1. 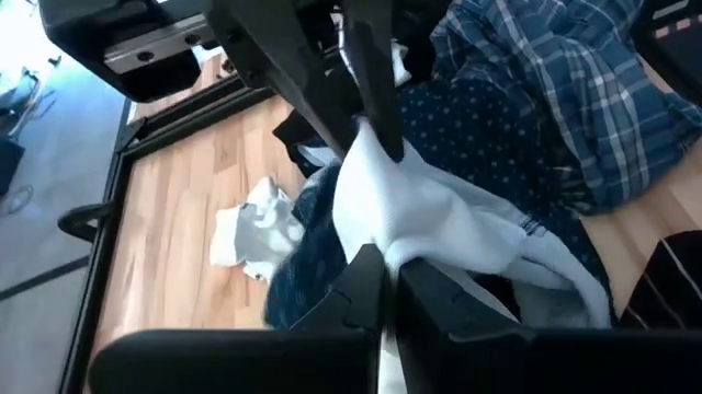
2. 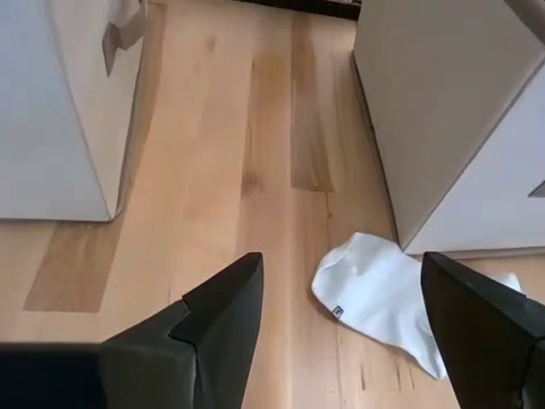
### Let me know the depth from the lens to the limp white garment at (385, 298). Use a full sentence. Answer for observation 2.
Looking through the camera, the limp white garment at (385, 298) is about 270 mm away.

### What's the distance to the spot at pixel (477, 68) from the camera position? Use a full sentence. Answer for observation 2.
The spot at pixel (477, 68) appears at a camera distance of 183 mm.

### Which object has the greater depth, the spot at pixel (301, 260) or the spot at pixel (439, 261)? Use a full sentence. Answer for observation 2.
Checking the spot at pixel (301, 260) against the spot at pixel (439, 261), the farther from the camera turns out to be the spot at pixel (301, 260).

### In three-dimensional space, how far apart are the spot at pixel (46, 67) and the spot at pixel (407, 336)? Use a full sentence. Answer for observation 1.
The distance of the spot at pixel (46, 67) from the spot at pixel (407, 336) is about 4702 mm.

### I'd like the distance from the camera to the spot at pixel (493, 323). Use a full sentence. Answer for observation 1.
Relative to the camera, the spot at pixel (493, 323) sits at a depth of 61 mm.

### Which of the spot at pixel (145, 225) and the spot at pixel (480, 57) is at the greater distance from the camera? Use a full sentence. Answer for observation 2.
Comparing the spot at pixel (480, 57) and the spot at pixel (145, 225), the more distant object is the spot at pixel (145, 225).

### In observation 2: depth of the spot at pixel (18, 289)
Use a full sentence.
The spot at pixel (18, 289) is at a depth of 260 mm.

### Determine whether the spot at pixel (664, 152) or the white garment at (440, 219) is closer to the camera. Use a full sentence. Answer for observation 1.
Comparing the spot at pixel (664, 152) with the white garment at (440, 219), the nearer to the camera is the white garment at (440, 219).

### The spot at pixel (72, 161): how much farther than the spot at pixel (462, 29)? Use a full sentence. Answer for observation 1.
Seen from the camera, the spot at pixel (72, 161) lies further off than the spot at pixel (462, 29) by about 2147 mm.

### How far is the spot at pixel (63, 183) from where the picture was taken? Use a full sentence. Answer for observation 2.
The depth of the spot at pixel (63, 183) is 250 mm.

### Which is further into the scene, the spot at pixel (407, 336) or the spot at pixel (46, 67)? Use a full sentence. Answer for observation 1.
Between the spot at pixel (407, 336) and the spot at pixel (46, 67), the greater distance from the camera belongs to the spot at pixel (46, 67).

